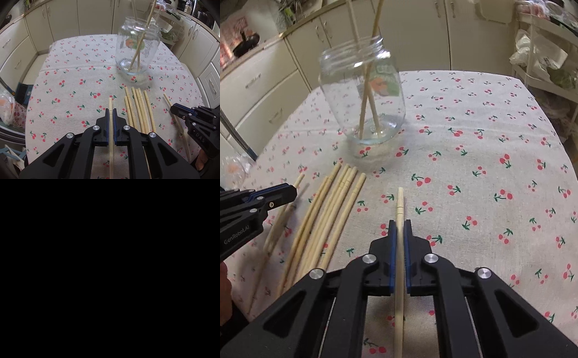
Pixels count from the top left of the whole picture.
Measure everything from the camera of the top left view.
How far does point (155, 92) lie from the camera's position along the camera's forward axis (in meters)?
0.170

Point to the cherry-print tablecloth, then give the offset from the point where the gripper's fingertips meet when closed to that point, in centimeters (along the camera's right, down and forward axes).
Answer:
(77, 71), offset (-7.5, -7.6, 5.4)

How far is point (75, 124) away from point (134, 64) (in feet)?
0.518

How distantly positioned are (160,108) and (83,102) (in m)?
0.154

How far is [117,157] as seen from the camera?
100 millimetres

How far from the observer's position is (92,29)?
0.769 meters

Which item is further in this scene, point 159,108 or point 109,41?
point 109,41

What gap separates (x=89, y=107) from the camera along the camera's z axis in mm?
143

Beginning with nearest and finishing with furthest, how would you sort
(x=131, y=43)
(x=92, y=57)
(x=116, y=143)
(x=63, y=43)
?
(x=116, y=143) → (x=131, y=43) → (x=92, y=57) → (x=63, y=43)

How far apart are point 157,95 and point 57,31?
3.740ft

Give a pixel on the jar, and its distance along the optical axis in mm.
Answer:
(137, 55), 141 mm

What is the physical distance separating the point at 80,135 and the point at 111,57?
20.1cm

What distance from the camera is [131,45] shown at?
0.127 metres

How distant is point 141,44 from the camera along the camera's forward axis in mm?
122

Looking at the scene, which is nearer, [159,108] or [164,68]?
[159,108]

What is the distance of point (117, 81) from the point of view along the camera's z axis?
0.178 metres

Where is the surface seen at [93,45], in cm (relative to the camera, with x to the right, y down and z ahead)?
(-5.4, -14.8, 25.1)

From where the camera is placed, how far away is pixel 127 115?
5.53 inches

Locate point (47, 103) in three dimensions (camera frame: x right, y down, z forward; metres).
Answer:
(-0.123, 0.028, 0.136)
